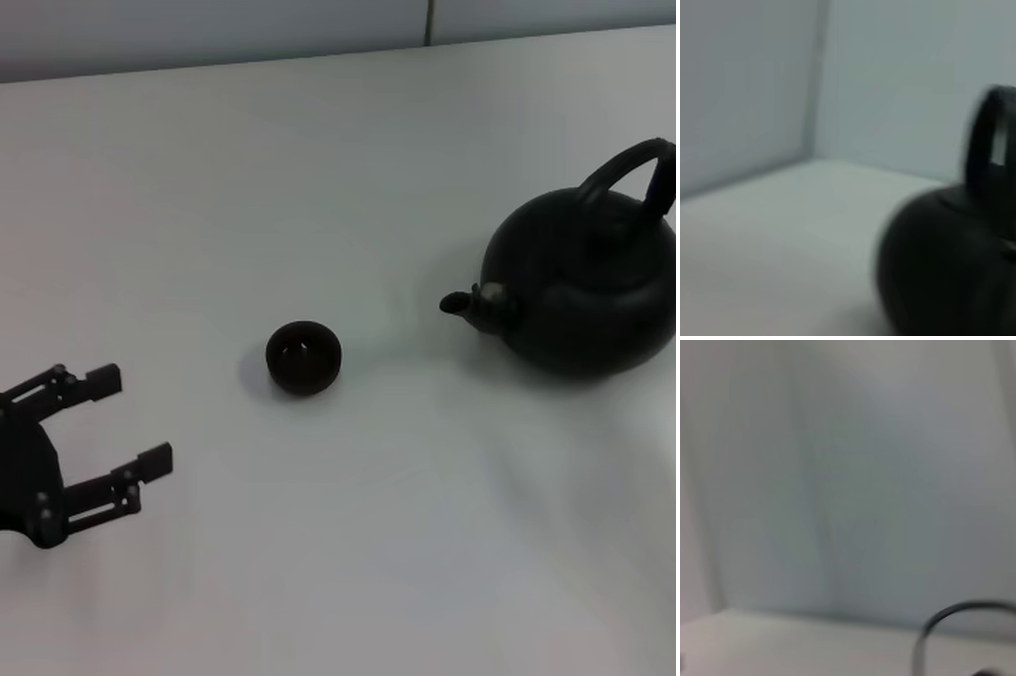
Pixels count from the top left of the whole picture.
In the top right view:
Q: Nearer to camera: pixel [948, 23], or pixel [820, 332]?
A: pixel [820, 332]
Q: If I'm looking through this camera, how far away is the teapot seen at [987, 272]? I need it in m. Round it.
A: 0.42 m
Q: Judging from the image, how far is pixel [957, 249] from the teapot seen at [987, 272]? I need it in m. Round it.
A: 0.02 m
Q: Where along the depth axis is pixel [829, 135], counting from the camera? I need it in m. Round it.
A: 0.96 m
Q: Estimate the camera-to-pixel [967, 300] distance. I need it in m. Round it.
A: 0.43 m
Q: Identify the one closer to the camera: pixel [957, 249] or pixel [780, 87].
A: pixel [957, 249]
